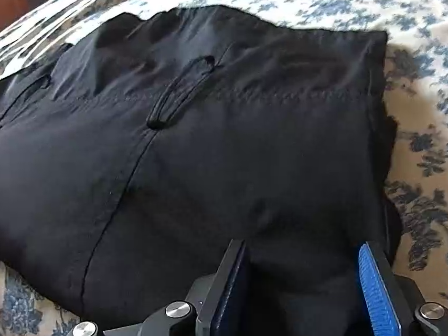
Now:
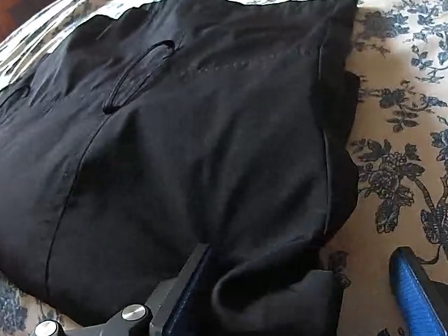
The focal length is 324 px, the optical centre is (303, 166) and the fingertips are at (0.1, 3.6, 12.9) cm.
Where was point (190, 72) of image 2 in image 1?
[235, 94]
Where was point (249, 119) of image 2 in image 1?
[304, 156]
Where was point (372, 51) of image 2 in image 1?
[401, 92]
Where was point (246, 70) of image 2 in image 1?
[295, 103]
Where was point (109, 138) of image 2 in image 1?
[157, 156]
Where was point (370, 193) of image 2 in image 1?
[404, 234]
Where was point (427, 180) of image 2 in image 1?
out of view
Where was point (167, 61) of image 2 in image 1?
[208, 77]
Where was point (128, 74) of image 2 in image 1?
[172, 88]
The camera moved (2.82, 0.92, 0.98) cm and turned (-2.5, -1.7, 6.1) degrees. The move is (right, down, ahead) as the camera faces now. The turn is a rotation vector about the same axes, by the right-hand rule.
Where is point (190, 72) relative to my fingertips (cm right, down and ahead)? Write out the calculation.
In image 1: (235, 94)
Lens distortion: too large to triangulate
Depth by eye: about 18.4 cm
Right of the camera: about -6.9 cm
Down from the camera: about -5.7 cm
From the fingertips = (right, down, depth) - fingertips = (-6.9, -5.7, 18.4) - (0.1, 3.6, 12.9) = (-7.0, -9.3, 5.5) cm
Would closing now pinch that exact spot? no
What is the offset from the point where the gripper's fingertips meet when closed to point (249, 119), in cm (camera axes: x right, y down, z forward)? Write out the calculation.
In image 1: (304, 156)
Lens distortion: small
With the camera's turn undone = (304, 156) rotated by (2.5, 1.7, -6.1) degrees = (312, 141)
Disparity in x = 312 - 249 = 63 px
Pixels from centre = 312 - 303 = 9 px
Depth = (focal length * move right - pixels from centre * move ahead) / disparity = (324 * 2.82 - 9 * 0.98) / 63 = (913.68 - 8.82) / 63 = 904.86 / 63 = 14.4 cm
Right of the camera = (x - centre x) * depth / focal length = (249 - 303) * 14.4 / 324 = -2.4 cm
Down from the camera = (y - centre y) * depth / focal length = (119 - 166) * 14.4 / 324 = -2.1 cm
From the fingertips = (right, down, depth) - fingertips = (-2.4, -2.1, 14.4) - (0.1, 3.6, 12.9) = (-2.5, -5.7, 1.5) cm
Would closing now pinch that exact spot? no
